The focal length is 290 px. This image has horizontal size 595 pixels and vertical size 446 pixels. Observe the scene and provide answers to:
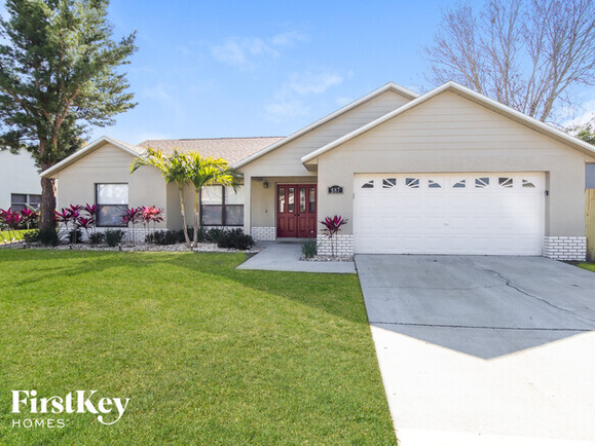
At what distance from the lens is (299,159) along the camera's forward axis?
10.6 metres

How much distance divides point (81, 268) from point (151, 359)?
550 centimetres

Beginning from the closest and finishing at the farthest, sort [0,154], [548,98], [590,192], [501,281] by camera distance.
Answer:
[501,281] < [590,192] < [548,98] < [0,154]

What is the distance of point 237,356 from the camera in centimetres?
303

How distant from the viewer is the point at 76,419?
2.21 meters

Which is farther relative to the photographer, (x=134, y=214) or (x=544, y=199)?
(x=134, y=214)

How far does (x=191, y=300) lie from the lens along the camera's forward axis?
4.79 meters

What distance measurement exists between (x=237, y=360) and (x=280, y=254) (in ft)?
20.3

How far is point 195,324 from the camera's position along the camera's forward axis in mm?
3845

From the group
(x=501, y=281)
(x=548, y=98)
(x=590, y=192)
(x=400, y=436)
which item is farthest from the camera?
(x=548, y=98)

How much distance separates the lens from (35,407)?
232 centimetres

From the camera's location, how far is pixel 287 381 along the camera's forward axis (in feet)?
8.49

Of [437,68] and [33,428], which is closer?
[33,428]

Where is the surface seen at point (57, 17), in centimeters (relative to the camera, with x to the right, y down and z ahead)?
(-893, -763, 1122)

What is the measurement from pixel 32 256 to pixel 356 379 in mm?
10373

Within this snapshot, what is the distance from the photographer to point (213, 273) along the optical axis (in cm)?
661

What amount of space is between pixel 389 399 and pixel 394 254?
21.5 feet

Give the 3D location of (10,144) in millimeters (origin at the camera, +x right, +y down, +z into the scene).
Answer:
(-11808, -3245, 12509)

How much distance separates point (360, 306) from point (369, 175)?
502cm

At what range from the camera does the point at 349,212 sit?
334 inches

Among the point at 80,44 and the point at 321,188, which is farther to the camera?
the point at 80,44

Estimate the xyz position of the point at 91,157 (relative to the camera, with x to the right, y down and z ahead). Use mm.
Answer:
(-8247, -2626, 12081)

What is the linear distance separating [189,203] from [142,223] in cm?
200
